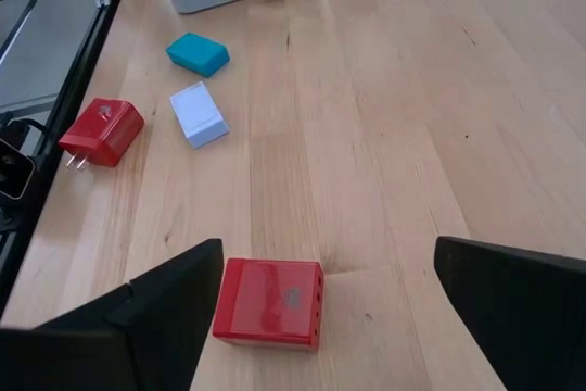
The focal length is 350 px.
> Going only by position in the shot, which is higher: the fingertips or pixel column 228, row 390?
the fingertips
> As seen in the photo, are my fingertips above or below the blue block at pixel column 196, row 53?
below
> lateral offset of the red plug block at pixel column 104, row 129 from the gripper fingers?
left 17.9 centimeters
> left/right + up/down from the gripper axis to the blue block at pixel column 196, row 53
left 11.8 centimeters / up 6.4 centimeters
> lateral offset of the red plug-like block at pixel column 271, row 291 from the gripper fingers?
left 2.7 centimeters
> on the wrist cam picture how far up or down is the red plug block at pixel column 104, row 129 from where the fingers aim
up 0.2 centimeters
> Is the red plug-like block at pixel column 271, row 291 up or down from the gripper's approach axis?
down
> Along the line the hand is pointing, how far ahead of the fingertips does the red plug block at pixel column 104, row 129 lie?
20.5 centimeters
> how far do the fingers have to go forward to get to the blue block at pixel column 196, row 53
29.0 centimeters
